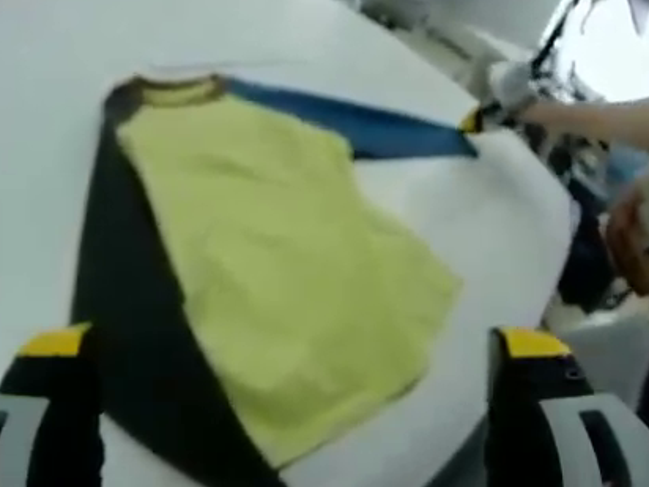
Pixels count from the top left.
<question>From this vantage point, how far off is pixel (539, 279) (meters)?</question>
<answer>0.423 meters</answer>
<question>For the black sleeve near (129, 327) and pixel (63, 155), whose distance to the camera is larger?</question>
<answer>Pixel (63, 155)</answer>
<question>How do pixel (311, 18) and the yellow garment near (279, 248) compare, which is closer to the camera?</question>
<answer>The yellow garment near (279, 248)</answer>
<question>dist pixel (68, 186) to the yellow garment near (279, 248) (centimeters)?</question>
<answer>21.4 centimeters</answer>
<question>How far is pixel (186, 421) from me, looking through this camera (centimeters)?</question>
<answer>17.2 centimeters</answer>
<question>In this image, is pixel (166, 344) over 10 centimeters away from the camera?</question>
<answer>Yes</answer>
